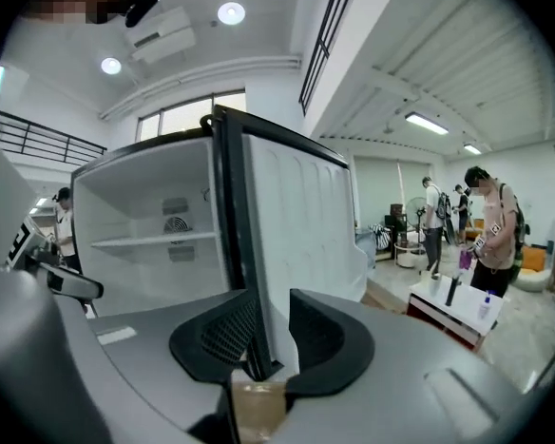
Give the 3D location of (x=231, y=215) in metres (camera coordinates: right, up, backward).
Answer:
(-0.054, 0.008, -0.164)

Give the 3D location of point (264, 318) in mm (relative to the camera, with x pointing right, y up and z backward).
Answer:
(-18, -144, -189)

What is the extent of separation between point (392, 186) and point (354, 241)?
4005 millimetres

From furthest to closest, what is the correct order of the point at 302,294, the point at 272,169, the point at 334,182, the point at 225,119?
1. the point at 334,182
2. the point at 272,169
3. the point at 225,119
4. the point at 302,294

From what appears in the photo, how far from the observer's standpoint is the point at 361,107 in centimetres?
172.2

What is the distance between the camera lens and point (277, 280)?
0.669ft

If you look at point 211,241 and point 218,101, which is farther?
point 218,101

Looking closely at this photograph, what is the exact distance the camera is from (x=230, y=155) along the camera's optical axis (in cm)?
15.9

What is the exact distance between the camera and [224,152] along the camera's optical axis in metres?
0.158

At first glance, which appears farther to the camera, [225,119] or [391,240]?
[391,240]

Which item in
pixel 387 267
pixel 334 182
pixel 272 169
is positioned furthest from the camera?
pixel 387 267

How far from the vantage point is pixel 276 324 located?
0.186 meters

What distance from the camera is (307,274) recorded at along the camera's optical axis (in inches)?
11.04

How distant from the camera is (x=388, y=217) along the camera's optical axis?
3095 millimetres

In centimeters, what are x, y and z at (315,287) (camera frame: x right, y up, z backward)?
(8.4, -14.5, -29.9)

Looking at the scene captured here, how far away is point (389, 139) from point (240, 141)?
415.9 cm

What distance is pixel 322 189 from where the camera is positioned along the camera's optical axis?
0.322 m

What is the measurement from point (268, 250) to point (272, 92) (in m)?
4.065

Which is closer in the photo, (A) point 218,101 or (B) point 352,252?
(B) point 352,252

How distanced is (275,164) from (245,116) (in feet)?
0.282

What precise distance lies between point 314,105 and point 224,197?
2.701 meters

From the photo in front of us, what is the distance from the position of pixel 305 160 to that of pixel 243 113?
0.507ft

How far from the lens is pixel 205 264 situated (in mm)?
401
